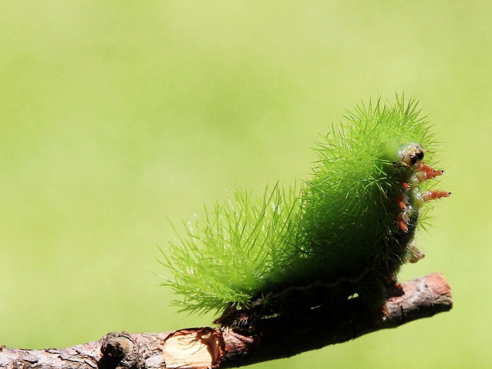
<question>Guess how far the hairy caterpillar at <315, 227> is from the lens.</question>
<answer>13.8 cm</answer>
